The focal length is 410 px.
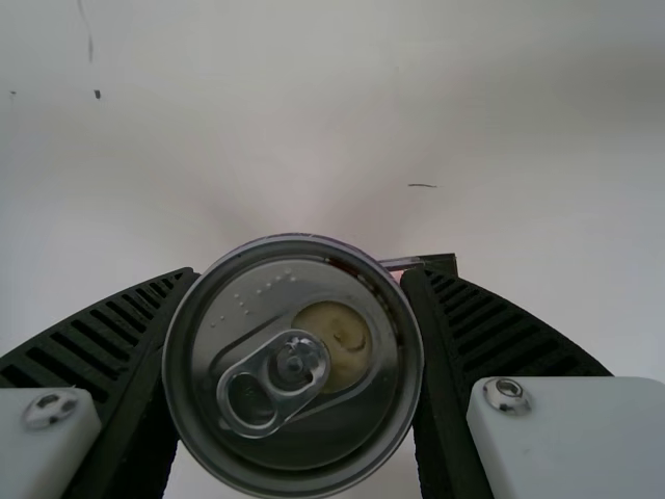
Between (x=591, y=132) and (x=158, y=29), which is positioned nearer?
(x=158, y=29)

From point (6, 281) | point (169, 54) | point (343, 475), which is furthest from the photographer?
point (169, 54)

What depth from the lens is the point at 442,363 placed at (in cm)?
8.6

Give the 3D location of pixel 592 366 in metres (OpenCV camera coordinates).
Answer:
(0.051, 0.024, 0.078)

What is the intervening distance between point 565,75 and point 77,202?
1.361ft

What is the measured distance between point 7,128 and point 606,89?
1.603 feet

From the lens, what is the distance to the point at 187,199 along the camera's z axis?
0.987 ft

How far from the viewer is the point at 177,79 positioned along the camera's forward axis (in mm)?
309

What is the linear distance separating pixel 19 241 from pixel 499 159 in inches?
14.62

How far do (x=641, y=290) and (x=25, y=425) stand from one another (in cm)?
42.2

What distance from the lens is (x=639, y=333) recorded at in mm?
340

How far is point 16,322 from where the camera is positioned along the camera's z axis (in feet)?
0.909

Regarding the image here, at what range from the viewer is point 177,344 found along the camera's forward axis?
3.53 inches

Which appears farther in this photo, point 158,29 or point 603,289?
point 603,289

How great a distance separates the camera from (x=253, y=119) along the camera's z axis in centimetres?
31.4

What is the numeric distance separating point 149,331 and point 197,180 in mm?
227

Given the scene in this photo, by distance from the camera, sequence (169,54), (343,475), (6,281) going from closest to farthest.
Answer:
(343,475) → (6,281) → (169,54)

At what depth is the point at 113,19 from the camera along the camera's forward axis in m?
0.306

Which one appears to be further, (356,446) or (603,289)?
(603,289)

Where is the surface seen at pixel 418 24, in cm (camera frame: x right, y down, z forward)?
(7.3, -18.5, 34.1)

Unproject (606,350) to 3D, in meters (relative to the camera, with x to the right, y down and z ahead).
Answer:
(0.228, 0.090, 0.334)

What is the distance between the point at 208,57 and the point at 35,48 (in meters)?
0.124

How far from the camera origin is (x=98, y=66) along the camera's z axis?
0.989ft
